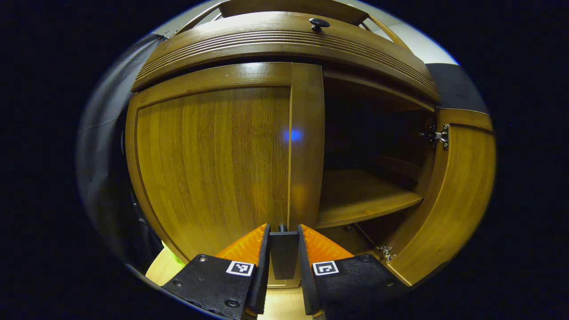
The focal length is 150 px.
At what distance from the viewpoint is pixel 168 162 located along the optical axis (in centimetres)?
12.8

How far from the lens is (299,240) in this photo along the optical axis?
0.335 ft

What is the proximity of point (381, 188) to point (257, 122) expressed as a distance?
1.012 feet

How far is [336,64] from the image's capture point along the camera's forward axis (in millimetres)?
116

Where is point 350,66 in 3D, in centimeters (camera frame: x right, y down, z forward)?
(7.5, -12.4, 11.5)

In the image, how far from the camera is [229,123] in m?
0.12

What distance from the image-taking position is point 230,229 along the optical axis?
0.15m

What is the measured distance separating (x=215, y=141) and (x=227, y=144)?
13mm

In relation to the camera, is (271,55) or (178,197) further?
(178,197)

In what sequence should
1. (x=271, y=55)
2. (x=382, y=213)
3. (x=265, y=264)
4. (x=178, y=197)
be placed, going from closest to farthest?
(x=265, y=264)
(x=271, y=55)
(x=178, y=197)
(x=382, y=213)

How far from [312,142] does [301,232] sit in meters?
0.10

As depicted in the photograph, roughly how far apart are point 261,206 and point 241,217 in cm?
3.0

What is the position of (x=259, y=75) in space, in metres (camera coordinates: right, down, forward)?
(-0.024, -0.092, 0.111)

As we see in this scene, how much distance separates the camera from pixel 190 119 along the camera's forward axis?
0.12 metres

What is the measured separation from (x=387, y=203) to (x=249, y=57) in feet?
1.05

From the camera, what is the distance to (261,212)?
0.15 m

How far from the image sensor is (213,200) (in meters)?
0.14

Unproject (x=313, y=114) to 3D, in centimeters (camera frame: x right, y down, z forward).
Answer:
(2.8, -5.1, 12.7)

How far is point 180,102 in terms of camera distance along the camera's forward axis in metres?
0.11

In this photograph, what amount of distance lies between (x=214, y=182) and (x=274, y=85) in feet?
0.41

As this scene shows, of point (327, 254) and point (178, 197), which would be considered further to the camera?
point (178, 197)

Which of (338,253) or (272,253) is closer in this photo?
(338,253)

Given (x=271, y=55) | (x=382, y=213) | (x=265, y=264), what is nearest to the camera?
(x=265, y=264)
